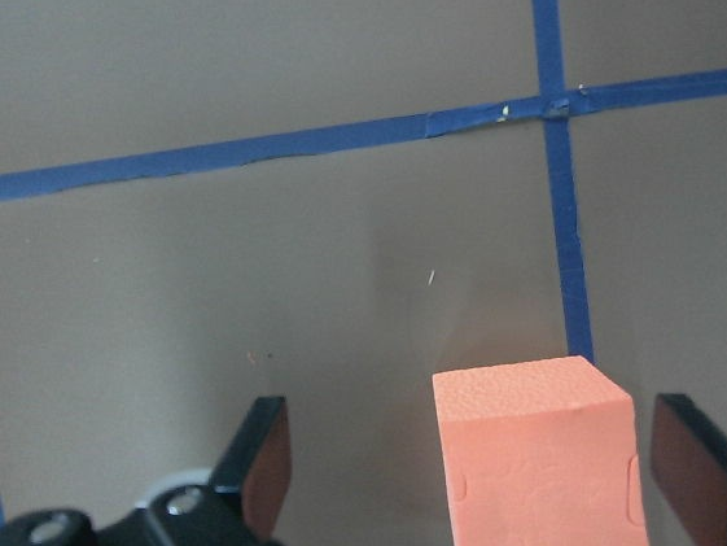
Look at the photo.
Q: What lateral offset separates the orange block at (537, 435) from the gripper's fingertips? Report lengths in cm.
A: Right 2.1 centimetres
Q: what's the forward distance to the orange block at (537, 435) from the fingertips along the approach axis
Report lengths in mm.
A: 18 millimetres
